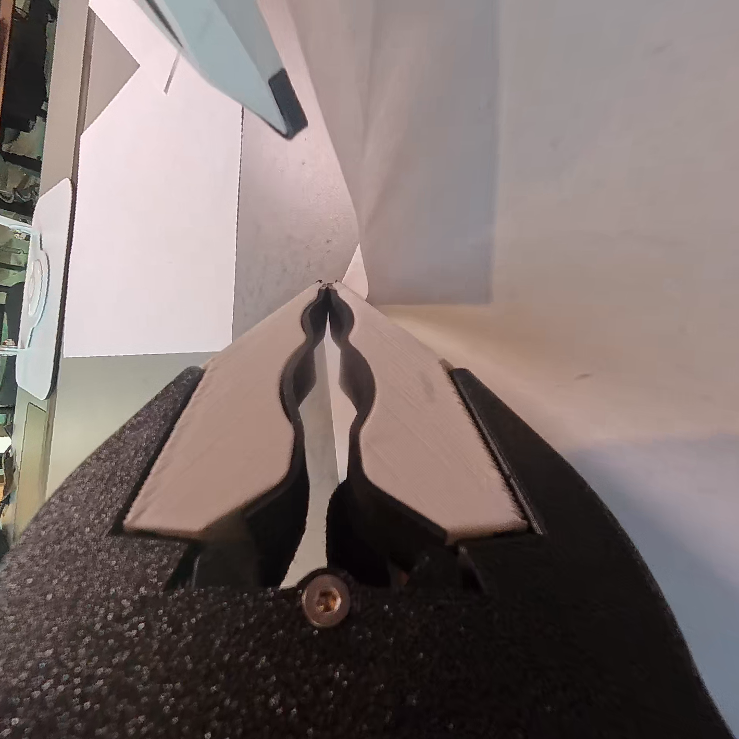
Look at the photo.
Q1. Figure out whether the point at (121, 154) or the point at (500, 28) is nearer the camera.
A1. point at (500, 28)

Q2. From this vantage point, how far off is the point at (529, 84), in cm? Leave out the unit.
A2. 10.9

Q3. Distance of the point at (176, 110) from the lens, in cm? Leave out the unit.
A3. 24.2

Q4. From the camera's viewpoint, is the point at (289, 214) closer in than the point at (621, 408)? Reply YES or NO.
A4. NO

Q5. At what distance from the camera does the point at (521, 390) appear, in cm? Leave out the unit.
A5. 11.0

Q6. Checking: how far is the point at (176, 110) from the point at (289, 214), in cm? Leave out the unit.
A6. 15.1

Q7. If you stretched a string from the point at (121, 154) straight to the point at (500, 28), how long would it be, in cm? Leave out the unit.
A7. 30.7

